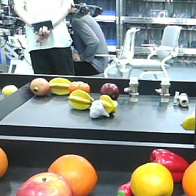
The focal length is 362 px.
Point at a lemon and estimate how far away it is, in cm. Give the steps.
Location: (153, 183)
Edge pixels: (131, 184), (173, 184)
Apparent span = 173 − 131 = 42 px
Physical span ≈ 8.2 cm
Distance from the camera = focal length × physical span ÷ apparent span = 362 × 8.2 ÷ 42 = 70.7 cm
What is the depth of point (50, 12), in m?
2.80
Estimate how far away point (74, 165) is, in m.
0.70
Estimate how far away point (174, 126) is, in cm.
121.3
